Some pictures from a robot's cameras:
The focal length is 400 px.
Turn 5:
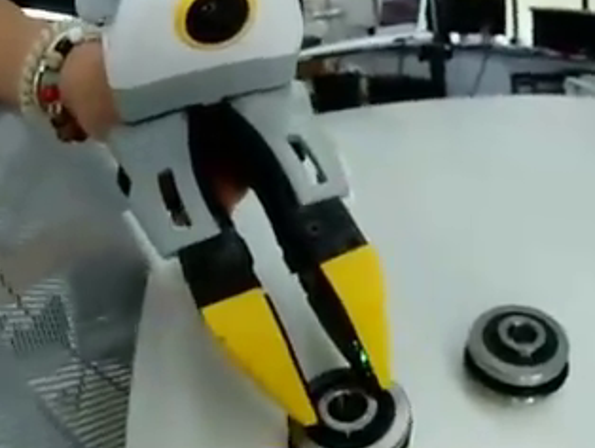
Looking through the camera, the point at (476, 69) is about 194.5 cm away.
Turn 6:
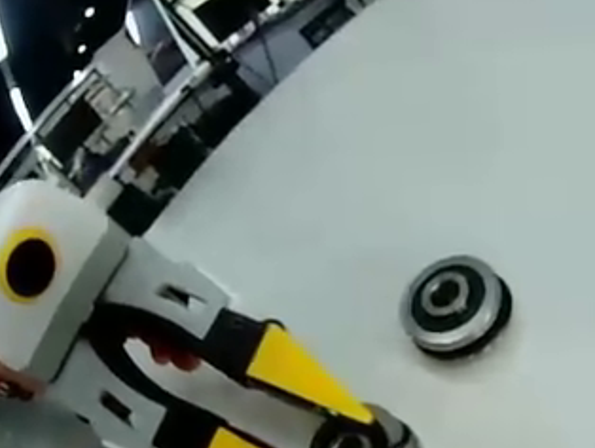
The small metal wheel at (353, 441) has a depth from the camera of 12.2 cm.
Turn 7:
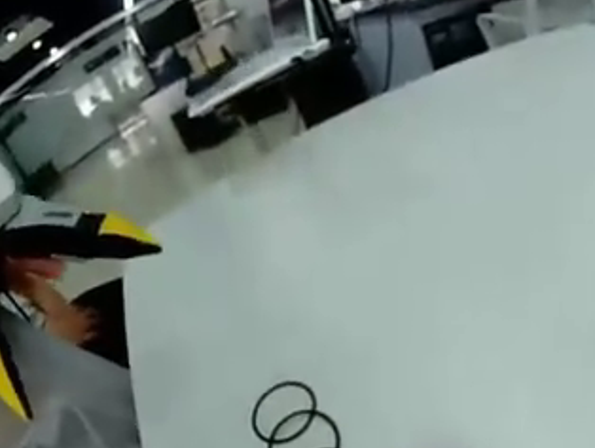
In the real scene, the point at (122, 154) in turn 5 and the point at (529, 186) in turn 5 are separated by 30.0 cm, point to point.
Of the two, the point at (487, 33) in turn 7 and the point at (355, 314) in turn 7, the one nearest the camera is the point at (355, 314) in turn 7.
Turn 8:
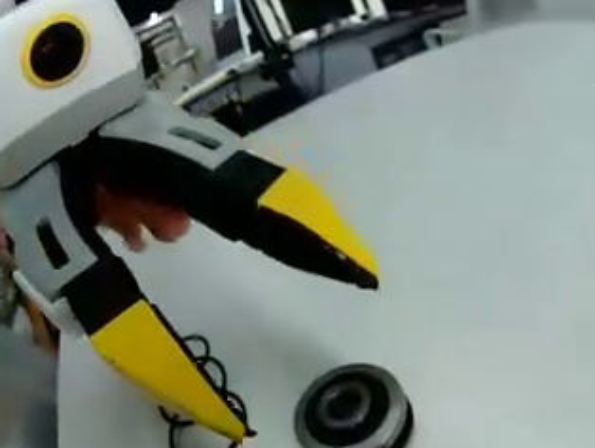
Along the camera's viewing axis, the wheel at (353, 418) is 12.2 cm out.
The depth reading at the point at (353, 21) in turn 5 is 520.6 cm.
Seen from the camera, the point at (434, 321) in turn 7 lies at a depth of 23.7 cm.
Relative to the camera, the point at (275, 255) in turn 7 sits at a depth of 37.3 cm.
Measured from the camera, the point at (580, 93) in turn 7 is 42.6 cm away.
